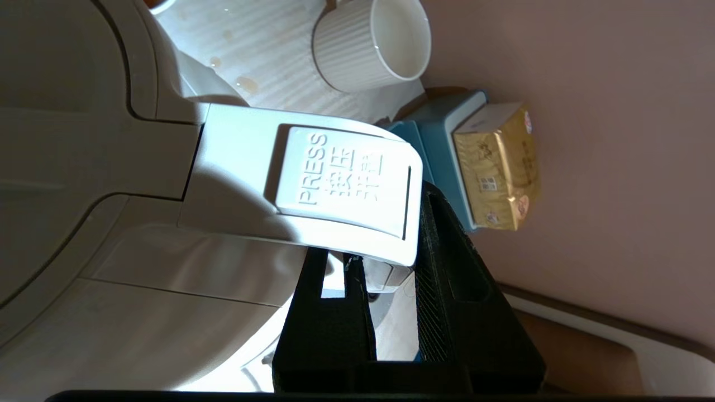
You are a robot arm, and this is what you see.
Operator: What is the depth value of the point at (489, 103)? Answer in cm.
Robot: 51.8
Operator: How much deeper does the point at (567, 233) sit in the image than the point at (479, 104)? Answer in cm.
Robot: 13.8
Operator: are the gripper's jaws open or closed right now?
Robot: the gripper is open, with a gap between its two black jaws.
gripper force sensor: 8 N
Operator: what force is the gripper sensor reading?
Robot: the gripper force sensor reads 8 N.
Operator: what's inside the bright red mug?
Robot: the mug is white, not red
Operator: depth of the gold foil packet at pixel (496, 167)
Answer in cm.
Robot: 42.6
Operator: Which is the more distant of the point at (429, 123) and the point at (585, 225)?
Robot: point at (585, 225)
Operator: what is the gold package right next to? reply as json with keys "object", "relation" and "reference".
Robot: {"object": "gold package", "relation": "next to", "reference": "blue box"}
